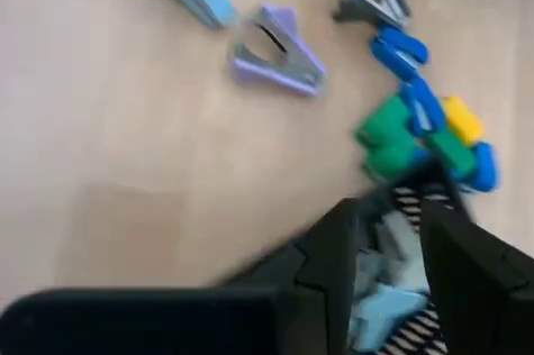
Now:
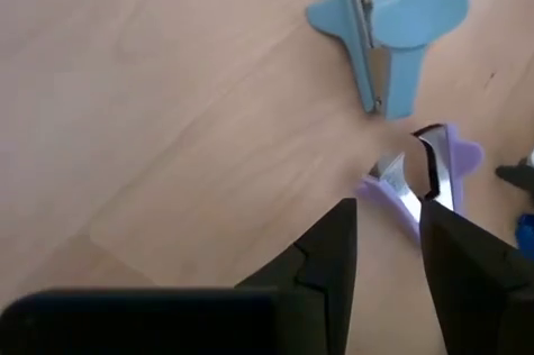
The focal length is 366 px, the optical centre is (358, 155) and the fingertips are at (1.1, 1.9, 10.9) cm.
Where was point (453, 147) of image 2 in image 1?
[275, 16]
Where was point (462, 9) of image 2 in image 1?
out of view
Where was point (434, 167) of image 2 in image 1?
[275, 38]
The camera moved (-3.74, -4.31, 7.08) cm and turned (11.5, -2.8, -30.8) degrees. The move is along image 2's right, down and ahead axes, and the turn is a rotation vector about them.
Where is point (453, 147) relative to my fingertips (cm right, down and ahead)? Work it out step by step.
Match in image 1: (275, 16)
Lens distortion: small
Without the rotation = (275, 16) rotated by (-11.5, 2.8, 30.8) degrees = (356, 76)
Parallax in x = 356 - 453 = -97 px
Pixels from centre = 356 - 358 = -2 px
Depth = (focal length * move right - pixels from centre * move ahead) / parallax = (366 * (-3.74) - (-2) * 7.08) / (-97) = (-1368.84 - (-14.16)) / (-97) = -1354.68 / (-97) = 14.0 cm
Right of the camera = (x - centre x) * depth / focal length = (453 - 358) * 14.0 / 366 = 3.6 cm
Down from the camera = (y - centre y) * depth / focal length = (147 - 155) * 14.0 / 366 = -0.3 cm
Offset = (right, down, depth) - fingertips = (3.6, -0.3, 14.0) - (1.1, 1.9, 10.9) = (2.5, -2.2, 3.1) cm
Between the fingers? no
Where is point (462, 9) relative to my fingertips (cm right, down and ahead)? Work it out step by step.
Match in image 1: out of view, so can't triangulate
Depth ≈ 11.6 cm
Right of the camera = (x - centre x) * depth / focal length = (462 - 358) * 11.6 / 366 = 3.3 cm
Down from the camera = (y - centre y) * depth / focal length = (9 - 155) * 11.6 / 366 = -4.6 cm
Offset = (right, down, depth) - fingertips = (3.3, -4.6, 11.6) - (1.1, 1.9, 10.9) = (2.2, -6.5, 0.7) cm
Between the fingers? no
